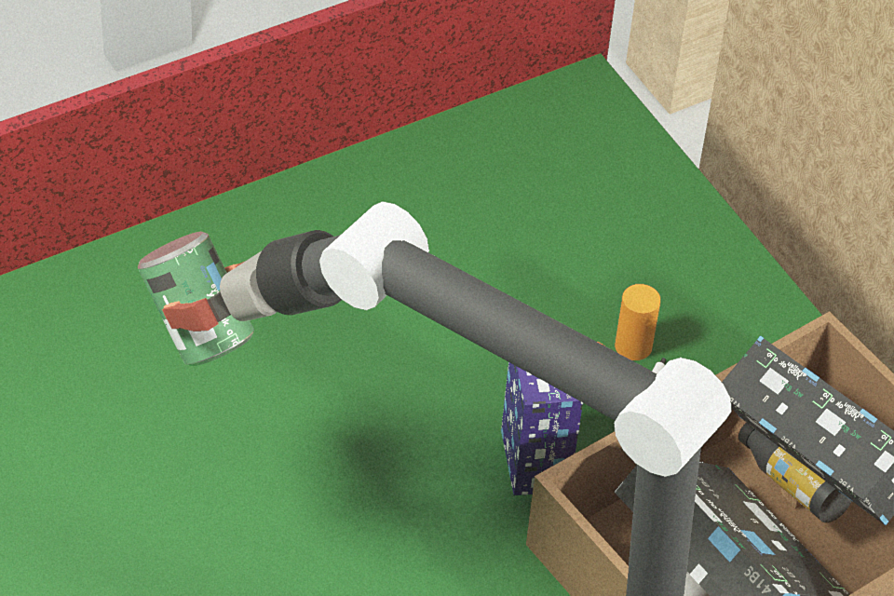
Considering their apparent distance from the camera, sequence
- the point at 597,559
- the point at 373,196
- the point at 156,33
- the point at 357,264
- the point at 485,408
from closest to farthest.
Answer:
the point at 357,264, the point at 597,559, the point at 485,408, the point at 373,196, the point at 156,33

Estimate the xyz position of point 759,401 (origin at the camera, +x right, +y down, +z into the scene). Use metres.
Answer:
(0.323, 0.107, 2.687)

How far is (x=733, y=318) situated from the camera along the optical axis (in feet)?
9.680

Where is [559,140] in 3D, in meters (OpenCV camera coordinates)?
(0.135, -0.190, 3.121)

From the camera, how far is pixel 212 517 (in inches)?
107.61

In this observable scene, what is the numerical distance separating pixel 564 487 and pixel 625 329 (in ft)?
0.868

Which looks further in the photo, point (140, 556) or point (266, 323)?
point (266, 323)

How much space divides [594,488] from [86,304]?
24.52 inches

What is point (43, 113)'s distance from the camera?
9.193 feet

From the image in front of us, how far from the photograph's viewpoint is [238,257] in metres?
2.972

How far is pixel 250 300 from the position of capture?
2350 millimetres

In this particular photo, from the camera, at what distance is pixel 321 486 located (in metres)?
2.767

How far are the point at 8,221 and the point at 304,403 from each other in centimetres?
38.8

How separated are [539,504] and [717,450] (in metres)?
0.261

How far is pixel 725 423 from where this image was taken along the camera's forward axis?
2.808m

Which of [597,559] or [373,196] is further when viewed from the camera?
[373,196]

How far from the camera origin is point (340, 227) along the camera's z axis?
9.875 feet
